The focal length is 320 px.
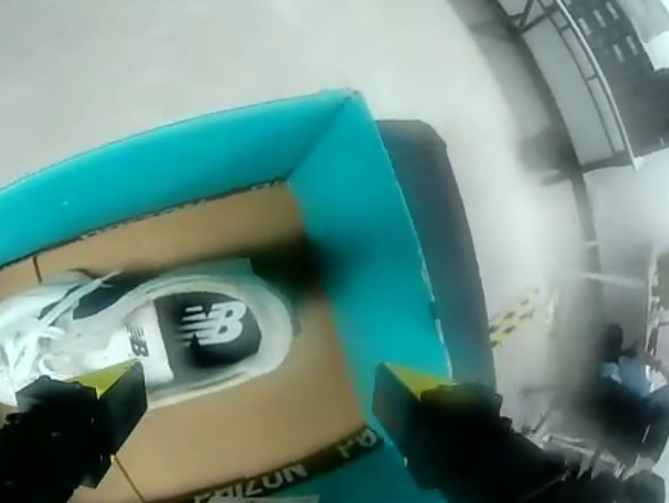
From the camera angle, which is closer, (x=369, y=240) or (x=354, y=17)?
(x=369, y=240)

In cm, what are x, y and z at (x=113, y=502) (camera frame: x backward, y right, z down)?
(-19.8, -20.9, 27.0)

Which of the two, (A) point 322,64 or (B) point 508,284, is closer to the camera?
(A) point 322,64

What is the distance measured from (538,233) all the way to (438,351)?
2.03 m

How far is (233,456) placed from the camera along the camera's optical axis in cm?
25.5

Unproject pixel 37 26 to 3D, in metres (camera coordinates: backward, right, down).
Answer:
(-0.683, -1.236, -1.042)

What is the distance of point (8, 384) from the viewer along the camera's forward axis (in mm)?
120

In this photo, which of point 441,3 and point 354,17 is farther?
point 441,3

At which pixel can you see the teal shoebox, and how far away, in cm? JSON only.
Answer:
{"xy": [358, 218], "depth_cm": 20.3}

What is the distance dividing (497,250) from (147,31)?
1.93 meters

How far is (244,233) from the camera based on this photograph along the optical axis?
0.891ft

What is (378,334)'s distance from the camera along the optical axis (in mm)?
230

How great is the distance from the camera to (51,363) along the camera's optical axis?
0.13 m

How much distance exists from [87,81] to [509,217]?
83.04 inches

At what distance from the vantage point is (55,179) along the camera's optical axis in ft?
0.33

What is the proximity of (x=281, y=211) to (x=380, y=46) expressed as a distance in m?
1.47

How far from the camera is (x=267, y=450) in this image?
0.880 feet

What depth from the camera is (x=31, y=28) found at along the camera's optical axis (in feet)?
2.19
